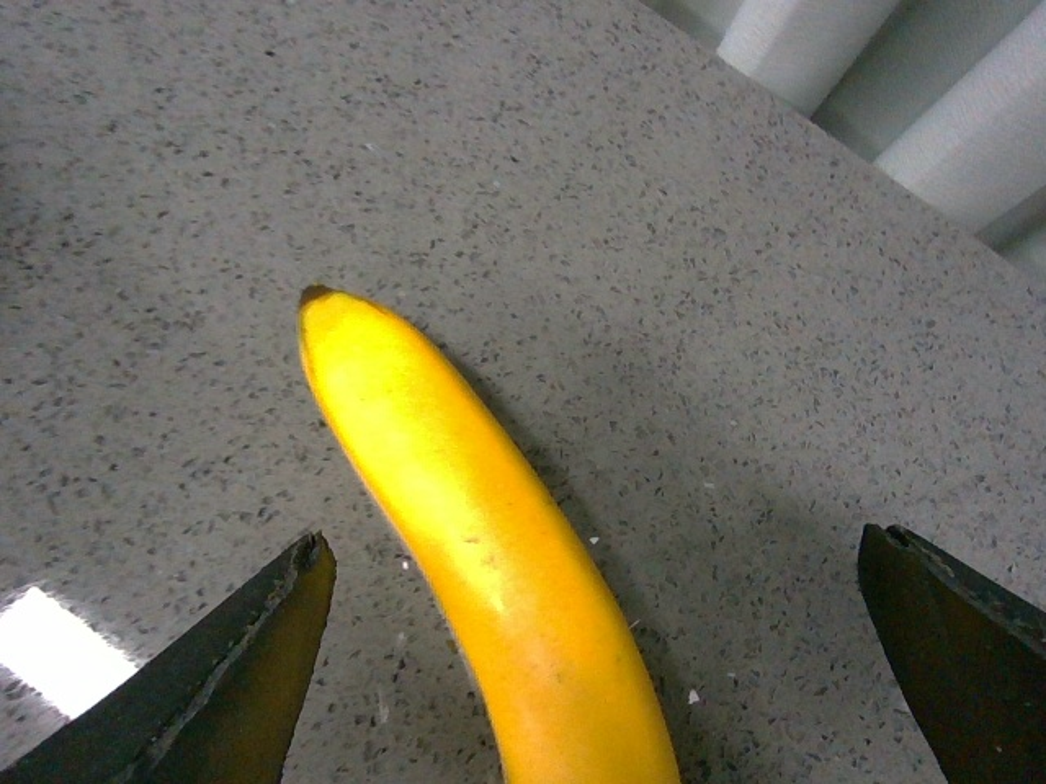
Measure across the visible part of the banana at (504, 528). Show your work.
Actual span ≈ 3.3 cm
Edges: (421, 570), (554, 504)
Span in the image = √((554 - 421)² + (570 - 504)²) = 148 px
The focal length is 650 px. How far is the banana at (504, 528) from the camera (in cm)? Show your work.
Distance from the camera = focal length × actual span / span in the image = 650 × 3.3 / 148 = 14.5 cm
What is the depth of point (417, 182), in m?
0.204
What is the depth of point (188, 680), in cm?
6.9
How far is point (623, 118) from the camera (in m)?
0.224
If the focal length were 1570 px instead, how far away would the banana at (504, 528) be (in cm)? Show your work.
Distance from the camera = focal length × actual span / span in the image = 1570 × 3.3 / 148 = 35.0 cm
